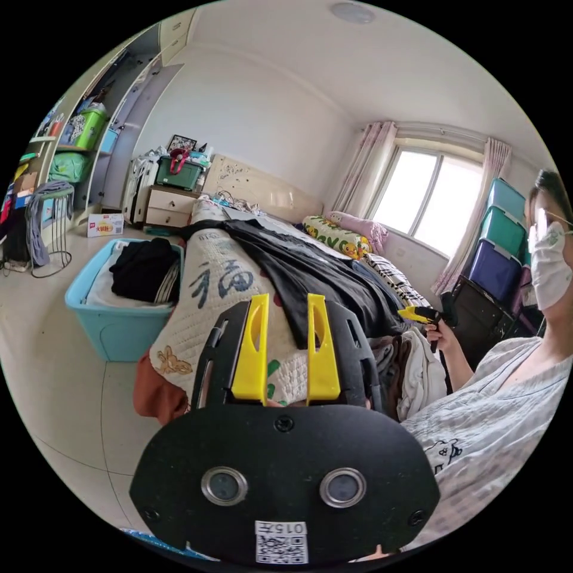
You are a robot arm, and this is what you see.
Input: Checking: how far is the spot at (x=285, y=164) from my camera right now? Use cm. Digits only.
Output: 320.4
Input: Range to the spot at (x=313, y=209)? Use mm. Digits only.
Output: 4054
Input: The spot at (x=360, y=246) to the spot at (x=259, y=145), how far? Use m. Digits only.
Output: 3.003
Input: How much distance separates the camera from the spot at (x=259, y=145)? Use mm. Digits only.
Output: 2740
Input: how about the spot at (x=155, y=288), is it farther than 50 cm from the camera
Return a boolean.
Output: true
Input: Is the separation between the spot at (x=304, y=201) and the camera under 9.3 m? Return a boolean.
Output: true
